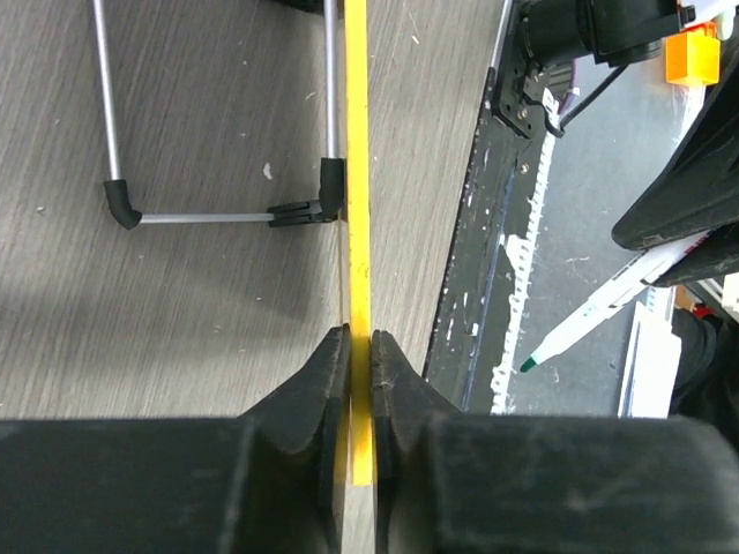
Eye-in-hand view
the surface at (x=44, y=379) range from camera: 0.246 meters
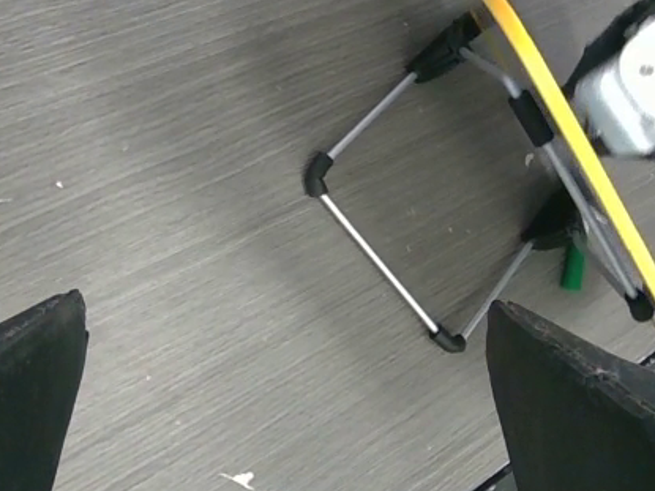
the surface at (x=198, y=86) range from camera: 0.352 meters
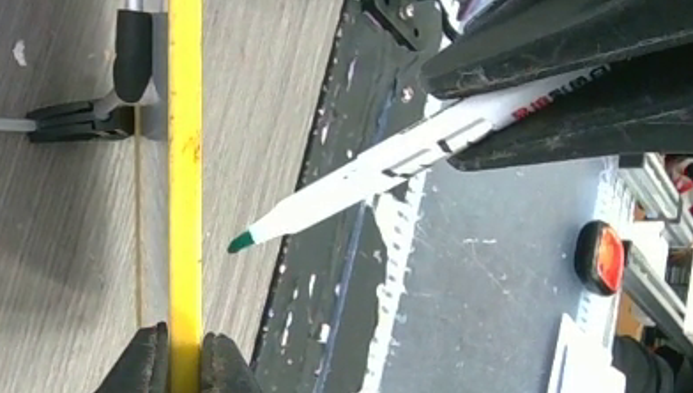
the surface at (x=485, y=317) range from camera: 0.656 meters
